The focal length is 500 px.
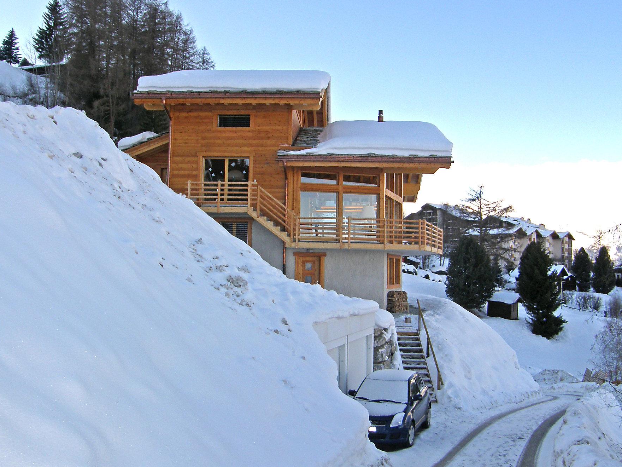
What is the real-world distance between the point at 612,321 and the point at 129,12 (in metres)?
43.5

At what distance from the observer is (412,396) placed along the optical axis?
39.7ft

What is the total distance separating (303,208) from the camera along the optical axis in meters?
21.9

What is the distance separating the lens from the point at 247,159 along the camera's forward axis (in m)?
22.5

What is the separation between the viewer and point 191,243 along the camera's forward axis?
1124cm

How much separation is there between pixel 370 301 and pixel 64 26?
45201 mm

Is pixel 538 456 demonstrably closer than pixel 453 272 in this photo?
Yes

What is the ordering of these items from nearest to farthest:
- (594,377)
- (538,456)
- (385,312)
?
(538,456) < (385,312) < (594,377)

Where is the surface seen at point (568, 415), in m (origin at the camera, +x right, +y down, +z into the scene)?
(7.07, 4.98, 13.72)

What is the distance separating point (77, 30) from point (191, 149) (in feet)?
89.9

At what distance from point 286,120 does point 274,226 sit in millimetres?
4929

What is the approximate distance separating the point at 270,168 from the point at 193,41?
33933 mm

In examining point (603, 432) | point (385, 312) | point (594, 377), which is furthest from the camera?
point (594, 377)

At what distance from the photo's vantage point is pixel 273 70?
24359 millimetres

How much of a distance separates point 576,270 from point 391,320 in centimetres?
4489

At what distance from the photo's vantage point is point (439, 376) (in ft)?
57.3

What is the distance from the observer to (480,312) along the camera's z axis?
3671 cm

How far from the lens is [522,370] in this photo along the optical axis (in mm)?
22462

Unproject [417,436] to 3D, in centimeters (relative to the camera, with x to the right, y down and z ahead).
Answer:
(263, 496, 1244)

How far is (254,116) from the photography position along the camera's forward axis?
2252 centimetres

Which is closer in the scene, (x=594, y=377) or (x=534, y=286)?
(x=594, y=377)

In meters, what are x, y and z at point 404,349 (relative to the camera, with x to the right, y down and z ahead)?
(3.56, 4.40, 19.13)

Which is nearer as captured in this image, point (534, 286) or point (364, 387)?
point (364, 387)
